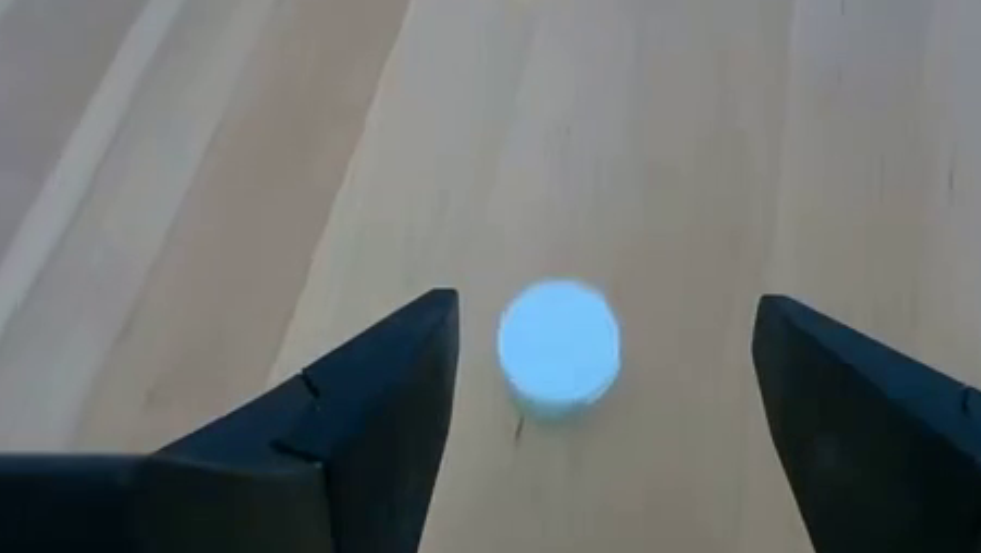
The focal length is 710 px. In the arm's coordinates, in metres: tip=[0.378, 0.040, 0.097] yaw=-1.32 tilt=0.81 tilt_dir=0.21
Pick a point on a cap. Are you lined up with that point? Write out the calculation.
Cap: pixel (557, 347)
Spot straight below the gripper: (588, 385)
Gap right in the picture ≈ -0.006 m
Gap up in the picture ≈ 0.008 m
Picture right, in the arm's axes = (cos(yaw), sin(yaw)) = (cos(-1.32), sin(-1.32)) = (0.248, -0.969)
Picture up, in the arm's axes = (-sin(yaw), cos(yaw)) = (0.969, 0.248)
Move = gap right × picture right + gap up × picture up = -0.006 × (0.248, -0.969) + 0.008 × (0.969, 0.248) = (0.006, 0.008) m
Target = tip + move = (0.378, 0.040) + (0.006, 0.008) = (0.384, 0.048) m
Length of the move = √(0.006² + 0.008²) = 0.010 m
Lined up (within 0.02 m)? 0.010 < 0.02, so yes
